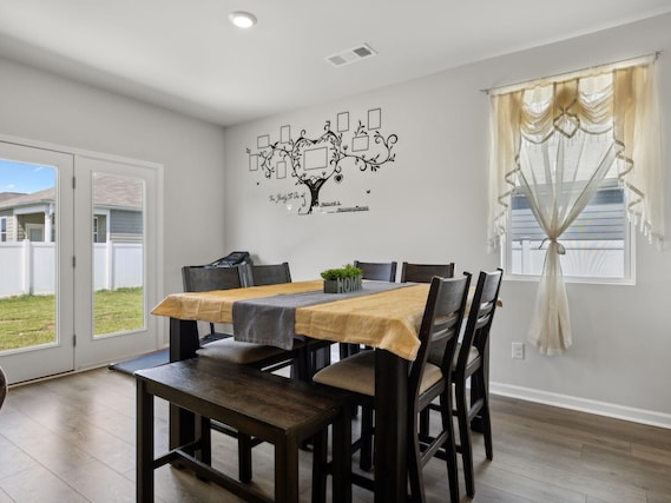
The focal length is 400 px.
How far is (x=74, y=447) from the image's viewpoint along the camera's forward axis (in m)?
2.30

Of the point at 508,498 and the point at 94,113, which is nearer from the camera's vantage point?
the point at 508,498

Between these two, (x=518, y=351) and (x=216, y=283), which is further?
(x=518, y=351)

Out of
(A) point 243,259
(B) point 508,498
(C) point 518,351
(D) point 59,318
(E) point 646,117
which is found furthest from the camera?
(A) point 243,259

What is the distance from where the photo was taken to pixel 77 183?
3699mm

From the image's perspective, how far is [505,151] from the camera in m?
2.96

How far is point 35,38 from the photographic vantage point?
294 cm

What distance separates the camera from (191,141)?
15.3ft

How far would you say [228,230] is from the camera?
16.3ft

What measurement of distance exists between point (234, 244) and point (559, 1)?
3860 millimetres

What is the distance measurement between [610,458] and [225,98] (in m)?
4.16

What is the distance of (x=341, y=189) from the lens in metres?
3.99

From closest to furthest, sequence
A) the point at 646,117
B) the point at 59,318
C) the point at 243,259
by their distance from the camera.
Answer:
the point at 646,117
the point at 59,318
the point at 243,259

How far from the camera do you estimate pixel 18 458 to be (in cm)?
218

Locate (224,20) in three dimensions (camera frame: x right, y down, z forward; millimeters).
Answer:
(-728, -1526, 2701)

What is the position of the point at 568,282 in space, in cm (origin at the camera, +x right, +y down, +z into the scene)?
(166, 22, 280)

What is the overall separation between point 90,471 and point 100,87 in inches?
129

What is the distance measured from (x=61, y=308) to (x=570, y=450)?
399 cm

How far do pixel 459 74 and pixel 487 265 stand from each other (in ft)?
5.16

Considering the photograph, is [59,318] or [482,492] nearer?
[482,492]

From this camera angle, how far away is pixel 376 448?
59.2 inches

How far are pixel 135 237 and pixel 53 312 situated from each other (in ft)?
3.22

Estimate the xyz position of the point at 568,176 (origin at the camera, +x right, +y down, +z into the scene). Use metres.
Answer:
(1.63, -0.53, 2.75)
